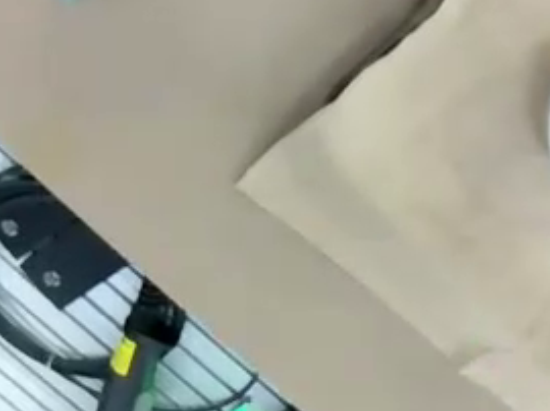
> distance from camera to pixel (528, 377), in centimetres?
Looks like 49.8 centimetres.
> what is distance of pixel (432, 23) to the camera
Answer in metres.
Its depth is about 0.395 metres.
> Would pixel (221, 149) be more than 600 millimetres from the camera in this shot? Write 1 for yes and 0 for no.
0
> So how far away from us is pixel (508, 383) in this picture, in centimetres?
50.3 centimetres, roughly.
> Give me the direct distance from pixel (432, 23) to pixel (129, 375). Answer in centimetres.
43.2 centimetres or so.
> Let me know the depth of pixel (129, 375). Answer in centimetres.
66.2 centimetres.
